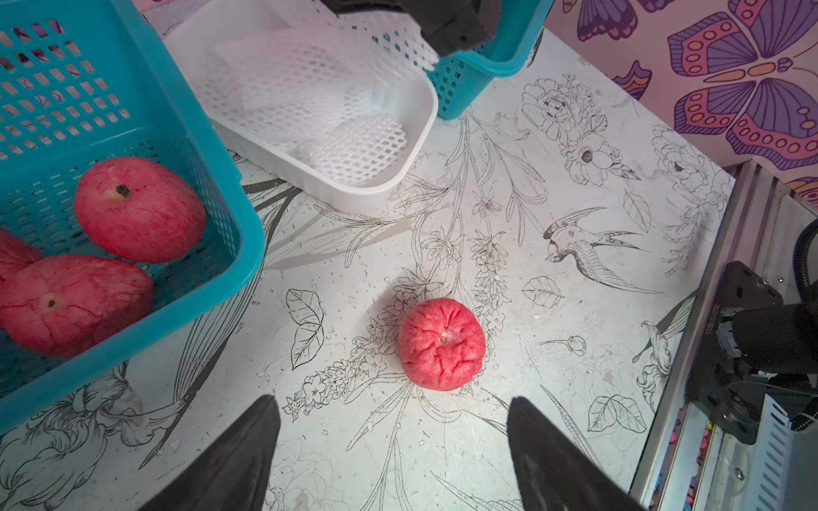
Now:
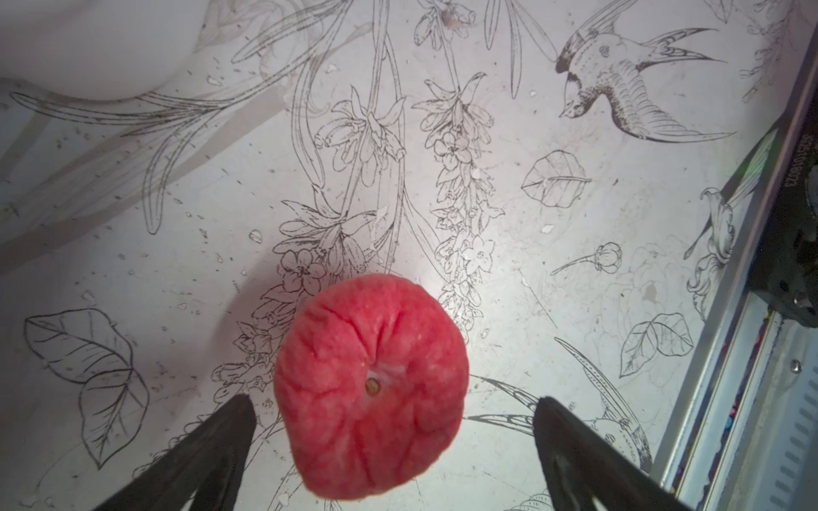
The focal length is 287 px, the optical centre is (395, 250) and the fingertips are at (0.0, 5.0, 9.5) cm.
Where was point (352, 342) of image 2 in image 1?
[440, 314]
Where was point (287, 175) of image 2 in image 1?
[406, 256]
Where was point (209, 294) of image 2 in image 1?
[361, 300]
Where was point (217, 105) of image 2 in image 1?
[384, 222]
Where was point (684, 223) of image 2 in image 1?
[630, 338]
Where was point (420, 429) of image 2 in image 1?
[463, 358]
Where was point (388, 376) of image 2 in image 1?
[451, 334]
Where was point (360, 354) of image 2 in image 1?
[442, 320]
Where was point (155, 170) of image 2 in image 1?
[354, 242]
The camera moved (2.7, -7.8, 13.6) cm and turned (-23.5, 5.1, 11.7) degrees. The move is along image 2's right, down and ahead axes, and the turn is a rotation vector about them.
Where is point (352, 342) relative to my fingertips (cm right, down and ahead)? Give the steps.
Match in image 1: (440, 314)
Lens distortion: small
Corrected for the turn = (440, 314) rotated by (23.5, -5.1, -11.7) degrees = (414, 187)
Parallax in y = 187 - 342 = -155 px
Pixels from centre = 187 - 250 = -63 px
Depth = (focal length · move down - pixels from centre · move ahead) / parallax = (287 · (-7.8) - (-63) · 13.6) / (-155) = (-2238.6 - (-856.8)) / (-155) = -1381.8 / (-155) = 8.9 cm
Right of the camera ≈ -1.4 cm
Down from the camera ≈ 2.7 cm
Offset = (right, down, depth) - fingertips = (-1.4, 2.7, 8.9) - (0.0, 5.0, 9.5) = (-1.4, -2.3, -0.6) cm
If I closed now, would that point be between the fingertips? no
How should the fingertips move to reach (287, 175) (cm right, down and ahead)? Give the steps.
Match in image 1: (406, 256)
Lens distortion: small
Corrected for the turn = (406, 256) rotated by (23.5, -5.1, -11.7) degrees = (368, 133)
Parallax in x = 368 - 287 = 81 px
Pixels from centre = 368 - 395 = -27 px
Depth = (focal length · move right - pixels from centre · move ahead) / parallax = (287 · 2.7 - (-27) · 13.6) / 81 = (774.9 - (-367.2)) / 81 = 1142.1 / 81 = 14.1 cm
Right of the camera ≈ -5.3 cm
Down from the camera ≈ -3.5 cm
Offset = (right, down, depth) - fingertips = (-5.3, -3.5, 14.1) - (0.0, 5.0, 9.5) = (-5.3, -8.5, 4.6) cm
If I closed now, would that point be between the fingertips? no
